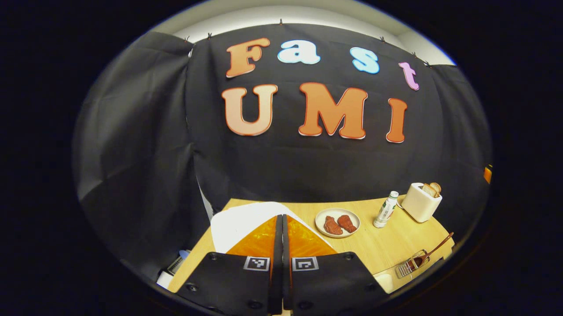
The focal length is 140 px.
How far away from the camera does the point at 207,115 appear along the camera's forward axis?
0.76 metres

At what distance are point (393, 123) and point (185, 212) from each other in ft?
4.66

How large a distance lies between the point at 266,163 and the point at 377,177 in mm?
663

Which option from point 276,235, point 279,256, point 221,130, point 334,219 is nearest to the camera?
point 279,256

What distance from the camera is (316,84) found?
1.997 feet

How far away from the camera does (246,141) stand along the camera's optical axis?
2.498 feet

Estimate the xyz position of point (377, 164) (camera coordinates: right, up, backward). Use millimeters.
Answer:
(553, -41, -661)

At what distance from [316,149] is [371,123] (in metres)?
0.35

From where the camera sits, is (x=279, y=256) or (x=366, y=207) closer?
(x=279, y=256)

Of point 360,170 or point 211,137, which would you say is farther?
point 211,137

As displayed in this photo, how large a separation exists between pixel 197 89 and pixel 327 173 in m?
1.01

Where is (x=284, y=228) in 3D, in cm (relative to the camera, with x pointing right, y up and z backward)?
(0.4, -7.5, -11.9)

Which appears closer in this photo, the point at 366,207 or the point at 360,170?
the point at 366,207

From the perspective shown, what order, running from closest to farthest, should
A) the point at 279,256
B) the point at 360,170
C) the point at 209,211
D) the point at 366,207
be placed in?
the point at 279,256
the point at 366,207
the point at 360,170
the point at 209,211

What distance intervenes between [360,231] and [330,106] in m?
0.67

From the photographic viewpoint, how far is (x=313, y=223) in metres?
0.51

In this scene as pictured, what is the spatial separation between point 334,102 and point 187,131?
0.92m

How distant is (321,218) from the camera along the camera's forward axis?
20.91 inches

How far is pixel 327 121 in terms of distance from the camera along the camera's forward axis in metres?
0.66

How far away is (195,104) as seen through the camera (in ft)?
2.39

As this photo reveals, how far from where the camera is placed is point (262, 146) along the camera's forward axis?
751 millimetres

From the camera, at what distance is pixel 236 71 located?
0.65 meters

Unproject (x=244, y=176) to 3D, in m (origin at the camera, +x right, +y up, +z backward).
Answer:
(-0.213, -0.122, -0.823)
